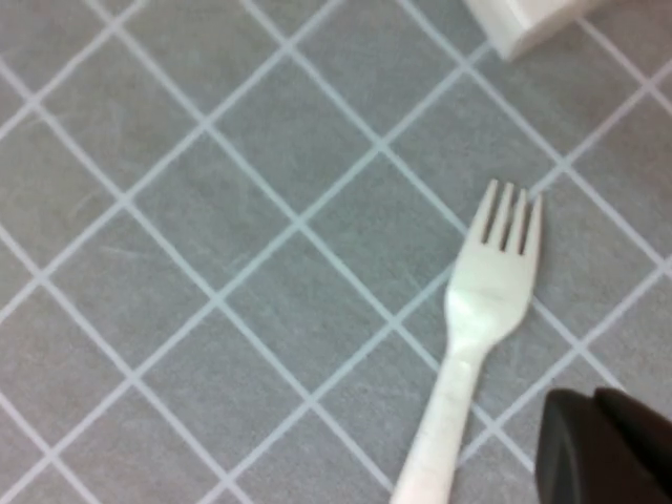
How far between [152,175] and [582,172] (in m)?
0.15

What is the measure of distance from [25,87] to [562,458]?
0.699 feet

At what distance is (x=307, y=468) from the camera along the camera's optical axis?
0.22 meters

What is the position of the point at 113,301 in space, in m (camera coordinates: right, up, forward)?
(-0.076, -0.012, 0.222)

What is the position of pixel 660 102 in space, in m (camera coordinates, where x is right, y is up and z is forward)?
(0.110, 0.055, 0.216)

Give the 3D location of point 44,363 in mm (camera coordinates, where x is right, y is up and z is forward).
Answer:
(-100, -34, 222)

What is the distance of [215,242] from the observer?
0.22 metres

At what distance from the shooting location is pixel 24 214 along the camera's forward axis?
0.738ft

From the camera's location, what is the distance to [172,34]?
0.737 ft

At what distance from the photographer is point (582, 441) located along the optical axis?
0.312 ft

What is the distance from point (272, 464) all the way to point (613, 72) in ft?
0.58

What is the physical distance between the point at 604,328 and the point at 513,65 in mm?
94

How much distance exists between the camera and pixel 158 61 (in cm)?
22.5

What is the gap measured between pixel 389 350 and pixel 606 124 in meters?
0.11

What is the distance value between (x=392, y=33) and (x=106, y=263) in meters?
0.13

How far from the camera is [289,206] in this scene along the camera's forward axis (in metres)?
0.22

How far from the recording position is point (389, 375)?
21.6 centimetres

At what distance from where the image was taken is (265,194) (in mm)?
221
